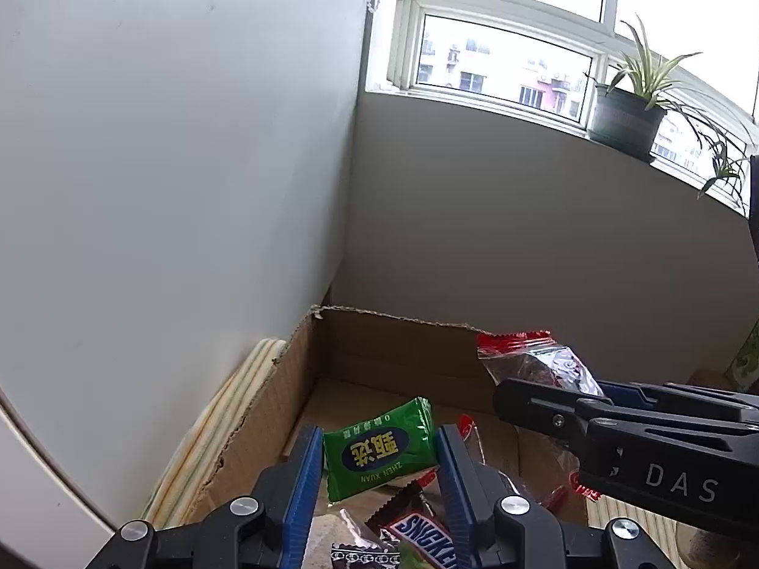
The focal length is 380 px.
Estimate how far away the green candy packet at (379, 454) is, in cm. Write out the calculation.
True size ≈ 2.0 cm
Edge pixels: (367, 420), (389, 480)
Size in pixels = √((389 - 367)² + (480 - 420)²) = 64 px
Distance from the camera = focal length × true size / size in pixels = 380 × 2.0 / 64 = 11.9 cm
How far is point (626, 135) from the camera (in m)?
0.496
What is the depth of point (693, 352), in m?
0.721
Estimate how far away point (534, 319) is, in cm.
73.5
